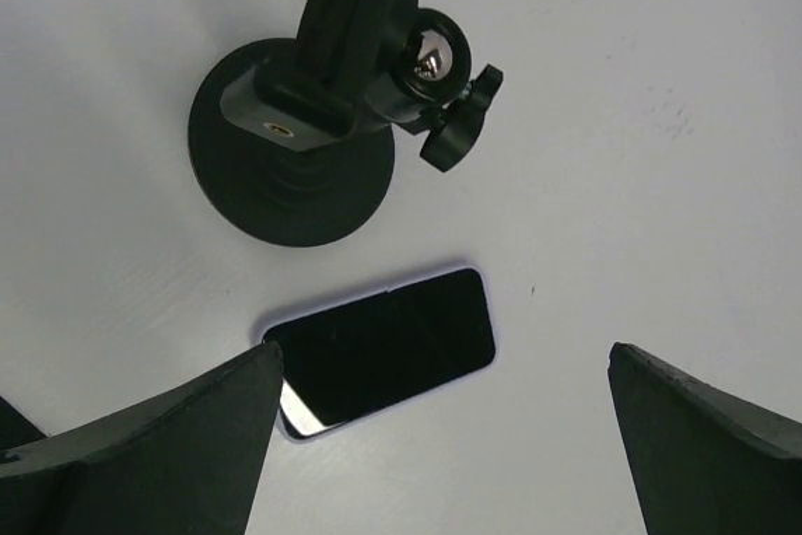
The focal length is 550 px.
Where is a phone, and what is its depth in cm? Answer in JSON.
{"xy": [361, 356], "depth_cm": 33.2}
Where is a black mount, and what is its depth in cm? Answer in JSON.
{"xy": [294, 118], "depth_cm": 12.4}
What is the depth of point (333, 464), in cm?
33.5
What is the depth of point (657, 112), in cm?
43.2
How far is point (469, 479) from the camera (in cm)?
38.2
